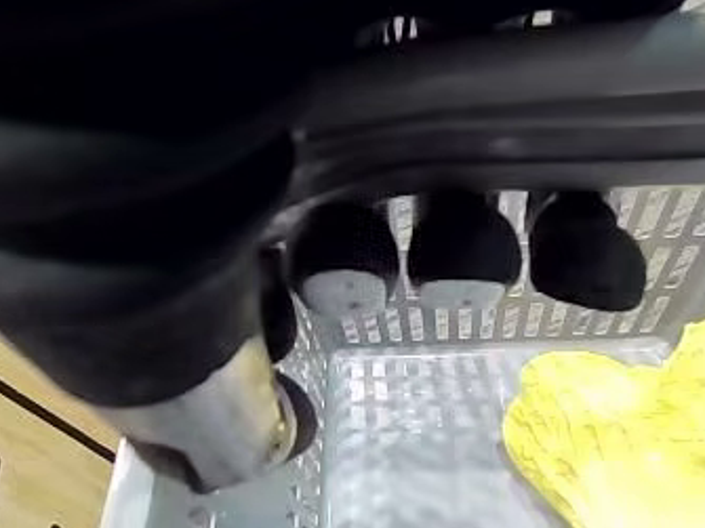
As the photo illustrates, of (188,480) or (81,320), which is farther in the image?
(188,480)

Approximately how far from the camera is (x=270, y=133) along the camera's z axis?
62 millimetres

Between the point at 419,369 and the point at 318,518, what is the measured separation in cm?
10.4

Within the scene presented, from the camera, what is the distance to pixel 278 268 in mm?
104

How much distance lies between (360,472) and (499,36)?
0.976 ft

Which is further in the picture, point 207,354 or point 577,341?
point 577,341

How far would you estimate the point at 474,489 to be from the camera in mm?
330

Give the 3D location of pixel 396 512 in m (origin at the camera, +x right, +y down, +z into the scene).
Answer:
(0.024, 0.132, 0.327)

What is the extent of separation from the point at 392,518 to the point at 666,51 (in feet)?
0.974

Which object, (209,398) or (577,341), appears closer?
(209,398)

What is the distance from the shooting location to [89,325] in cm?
6.3

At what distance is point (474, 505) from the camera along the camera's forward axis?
325mm

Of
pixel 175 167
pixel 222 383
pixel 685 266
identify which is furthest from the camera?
pixel 685 266

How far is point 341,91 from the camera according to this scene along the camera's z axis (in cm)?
8.4

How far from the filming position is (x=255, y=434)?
0.296 ft

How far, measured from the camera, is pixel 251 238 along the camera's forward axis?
0.214ft

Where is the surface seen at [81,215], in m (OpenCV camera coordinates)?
(-0.024, -0.004, 0.056)

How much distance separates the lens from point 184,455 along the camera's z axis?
8.7 cm

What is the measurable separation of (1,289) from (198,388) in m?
0.026

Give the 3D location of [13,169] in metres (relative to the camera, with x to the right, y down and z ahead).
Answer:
(-0.027, -0.007, 0.050)

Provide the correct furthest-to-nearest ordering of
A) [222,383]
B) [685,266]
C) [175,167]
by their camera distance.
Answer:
[685,266] → [222,383] → [175,167]

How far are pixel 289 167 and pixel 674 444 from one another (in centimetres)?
26.8

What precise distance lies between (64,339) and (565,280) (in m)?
0.076
